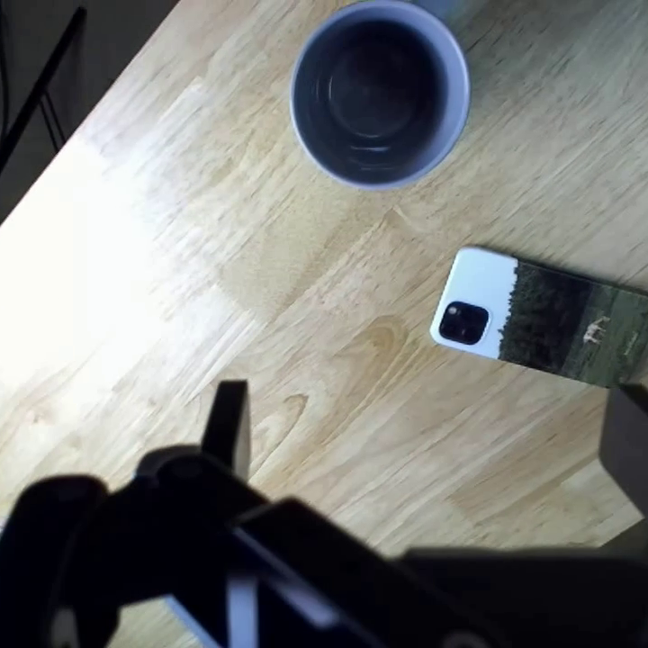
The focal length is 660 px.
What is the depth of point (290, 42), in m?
0.421
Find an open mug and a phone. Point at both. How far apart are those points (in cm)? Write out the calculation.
Open mug: pixel (380, 98), depth ≈ 42.2 cm
Phone: pixel (546, 317), depth ≈ 46.6 cm
Offset in the image plane ≈ 18.5 cm
Depth offset = 46.6 − 42.2 = 4.4 cm
Straight-line distance = √(offset in the image plane² + depth offset²) = √(18.5² + 4.4²) = 19.0 cm
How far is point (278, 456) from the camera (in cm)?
53.7
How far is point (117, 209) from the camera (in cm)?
47.1
